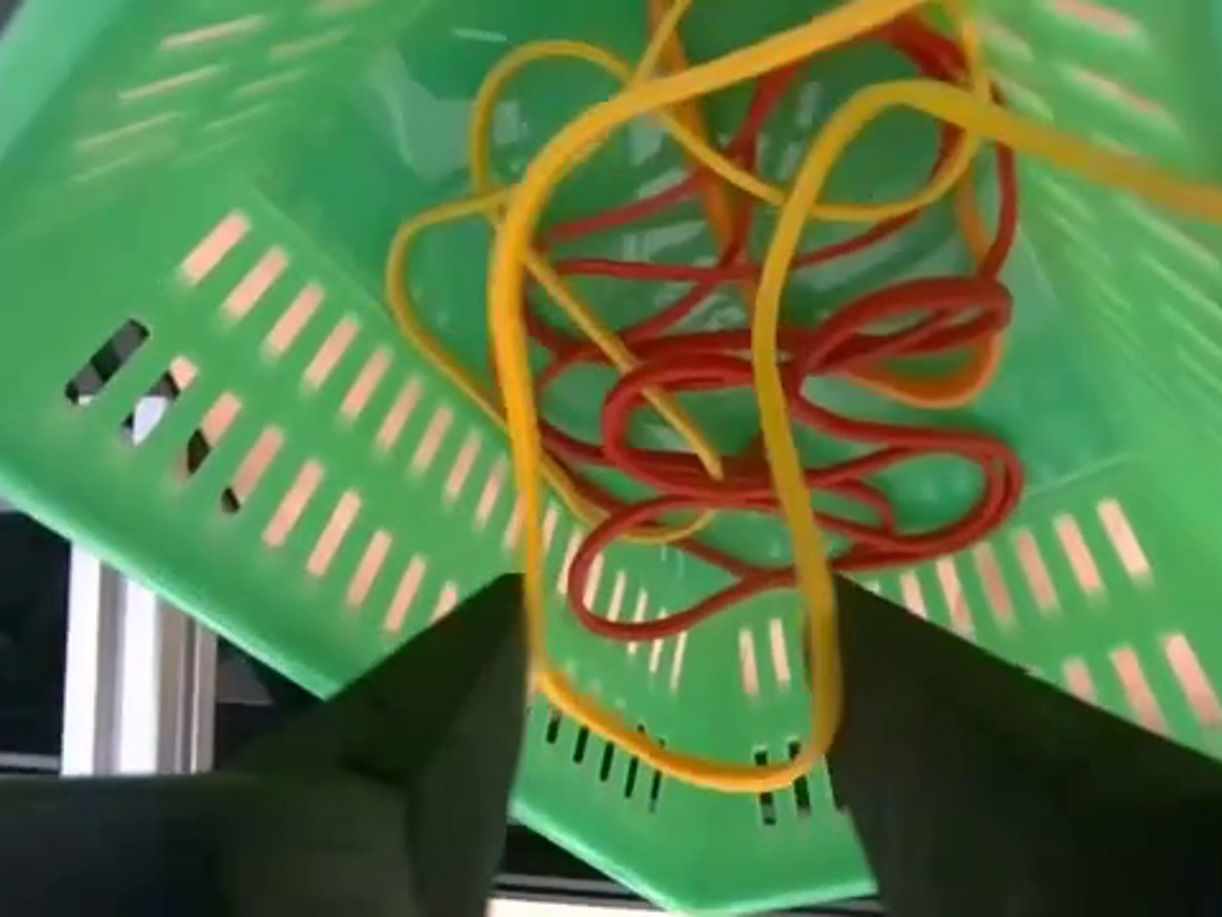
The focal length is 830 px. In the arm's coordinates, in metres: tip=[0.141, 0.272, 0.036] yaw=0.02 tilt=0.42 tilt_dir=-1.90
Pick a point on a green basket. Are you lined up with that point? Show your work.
Green basket: at (131, 103)
Spot straight below the gripper: (703, 426)
Offset right in the picture ≈ -0.057 m
Offset up in the picture ≈ 0.060 m
Picture right, in the arm's axes = (cos(yaw), sin(yaw)) = (cos(0.02), sin(0.02)) = (1.000, 0.020)
Picture up, in the arm's axes = (-sin(yaw), cos(yaw)) = (-0.020, 1.000)
Move = offset right · picture right + offset up · picture up = -0.057 · (1.000, 0.020) + 0.060 · (-0.020, 1.000) = (-0.058, 0.059) m
Target = tip + move = (0.141, 0.272) + (-0.058, 0.059) = (0.083, 0.331) m
Distance to move = √((-0.058)² + 0.059²) = 0.083 m
Lined up (within 0.02 m)? 0.083 ≥ 0.02, so no
